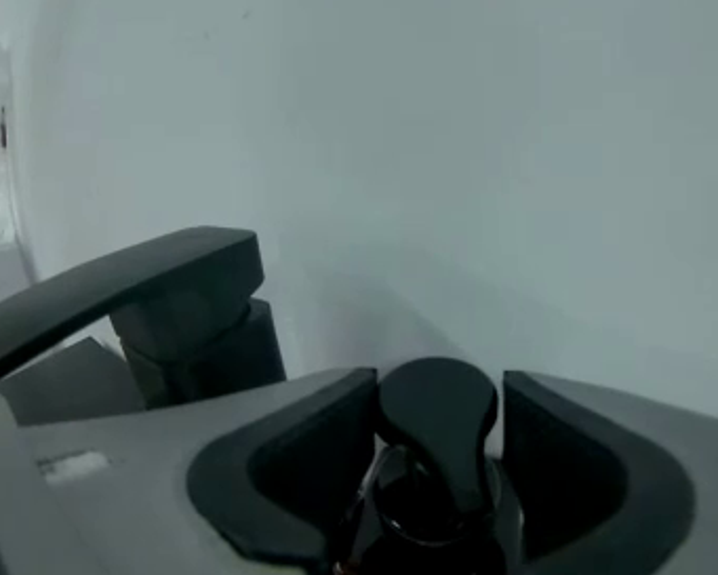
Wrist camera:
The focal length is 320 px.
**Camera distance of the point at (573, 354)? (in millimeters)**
108 mm

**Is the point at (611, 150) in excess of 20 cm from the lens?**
No

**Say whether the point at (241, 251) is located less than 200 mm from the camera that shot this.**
Yes

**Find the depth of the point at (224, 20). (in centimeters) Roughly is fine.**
12 cm

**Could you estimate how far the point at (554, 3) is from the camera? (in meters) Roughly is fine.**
0.06 m

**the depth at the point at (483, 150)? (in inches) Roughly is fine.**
4 in

